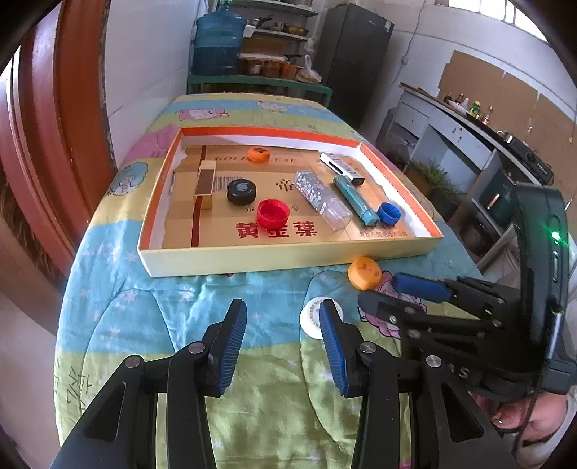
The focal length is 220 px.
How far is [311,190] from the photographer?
0.768ft

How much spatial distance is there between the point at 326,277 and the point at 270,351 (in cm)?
8.0

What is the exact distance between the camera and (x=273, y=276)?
17.5 cm

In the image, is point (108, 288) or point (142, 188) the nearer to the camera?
point (108, 288)

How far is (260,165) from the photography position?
277 millimetres

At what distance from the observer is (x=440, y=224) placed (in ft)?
0.98

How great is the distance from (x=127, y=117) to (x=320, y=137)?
322 mm

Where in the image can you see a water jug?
(216, 43)

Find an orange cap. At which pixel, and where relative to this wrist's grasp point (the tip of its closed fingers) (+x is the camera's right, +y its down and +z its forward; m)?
[364, 272], offset (0.069, -0.013, 0.051)

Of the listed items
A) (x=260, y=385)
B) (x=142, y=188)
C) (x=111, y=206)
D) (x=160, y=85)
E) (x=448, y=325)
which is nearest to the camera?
(x=448, y=325)

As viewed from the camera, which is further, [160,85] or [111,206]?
[160,85]

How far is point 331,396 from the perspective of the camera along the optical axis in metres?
0.12

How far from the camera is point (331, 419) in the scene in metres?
0.11

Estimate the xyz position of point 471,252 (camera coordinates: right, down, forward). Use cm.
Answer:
(113.1, 3.2, 99.6)

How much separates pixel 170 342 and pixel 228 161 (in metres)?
0.23

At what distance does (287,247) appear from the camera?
6.22 inches

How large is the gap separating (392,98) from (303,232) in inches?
98.03

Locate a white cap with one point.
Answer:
(312, 318)

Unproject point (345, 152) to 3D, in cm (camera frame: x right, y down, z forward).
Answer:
(10.6, -16.6, 35.7)

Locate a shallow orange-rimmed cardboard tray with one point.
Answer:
[158,188]

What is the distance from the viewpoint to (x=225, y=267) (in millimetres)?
161
